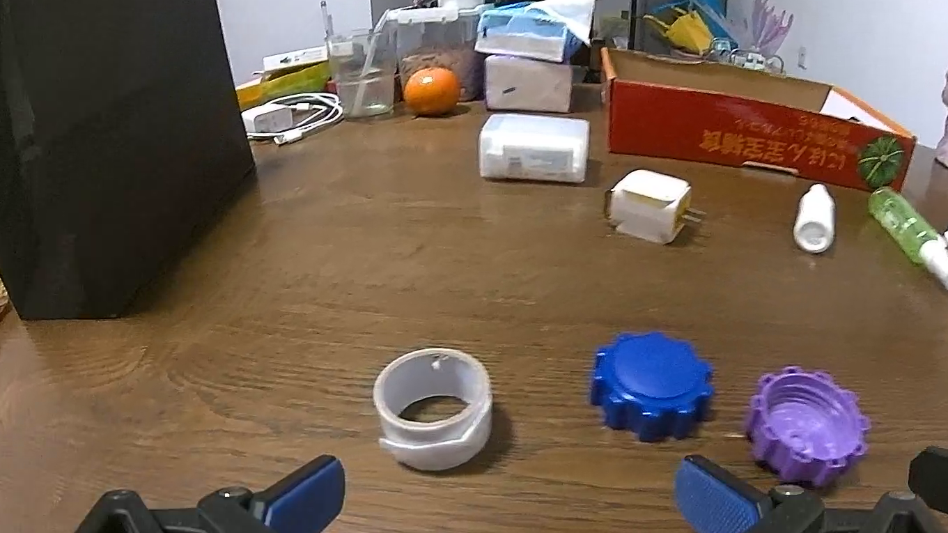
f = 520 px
From where the camera sits, is the white charger plug closer or farther than the upturned purple ridged lid seen at (807, 425)? farther
In relation to the blue ridged lid seen at (650, 387), is the upturned purple ridged lid seen at (807, 425) right or left in the image? right
depth relative to the camera, the blue ridged lid seen at (650, 387) vs the white charger plug: farther or closer? closer
The white charger plug is the destination. Which way should the upturned purple ridged lid seen at (807, 425) be pushed: left or right? left
To land on the upturned purple ridged lid seen at (807, 425), should the white charger plug move up or down on screen? down
